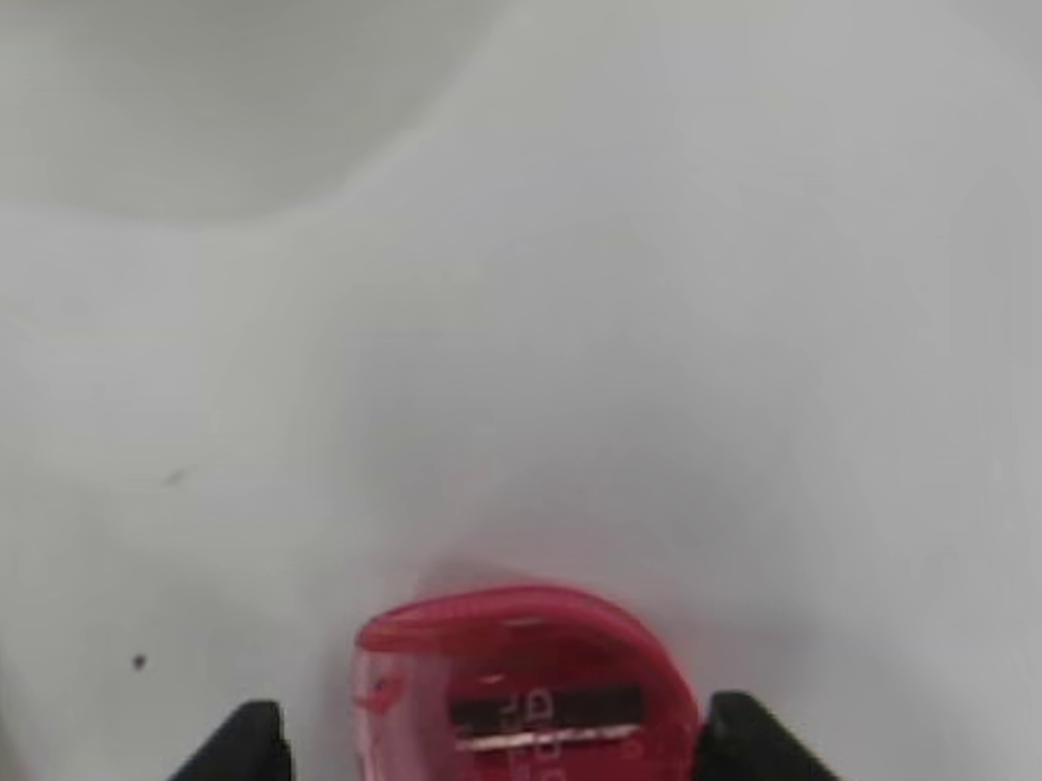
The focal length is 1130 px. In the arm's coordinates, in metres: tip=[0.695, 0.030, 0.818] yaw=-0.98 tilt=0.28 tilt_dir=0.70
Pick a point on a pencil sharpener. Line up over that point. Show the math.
Pencil sharpener: pixel (527, 747)
Going straight down, the gripper lands at: (486, 711)
Gap right in the image ≈ 0.004 m
Gap up in the image ≈ -0.004 m
Image right, in the arm's axes = (cos(yaw), sin(yaw)) = (cos(-0.98), sin(-0.98)) = (0.557, -0.830)
Image up, in the arm's axes = (-sin(yaw), cos(yaw)) = (0.830, 0.557)
Move = gap right * image right + gap up * image up = 0.004 * (0.557, -0.830) + (-0.004) * (0.830, 0.557) = (-0.001, -0.006) m
Goal = tip + move = (0.695, 0.030) + (-0.001, -0.006) = (0.694, 0.024) m
Distance to move = sqrt((-0.001)^2 + (-0.006)^2) = 0.006 m
Lined up before the move (within 0.02 m)? 0.006 < 0.02, so yes
